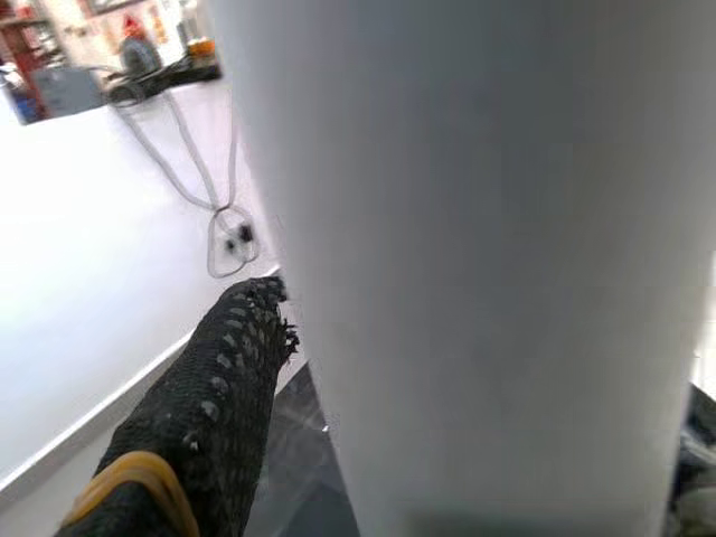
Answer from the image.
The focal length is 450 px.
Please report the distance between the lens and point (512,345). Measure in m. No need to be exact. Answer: 0.04 metres
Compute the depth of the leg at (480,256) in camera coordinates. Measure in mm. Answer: 41 millimetres
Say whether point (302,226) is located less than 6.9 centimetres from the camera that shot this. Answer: yep
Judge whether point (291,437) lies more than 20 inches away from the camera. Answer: nope
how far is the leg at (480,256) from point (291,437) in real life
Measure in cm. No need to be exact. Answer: 27 centimetres
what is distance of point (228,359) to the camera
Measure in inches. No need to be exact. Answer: 3 inches
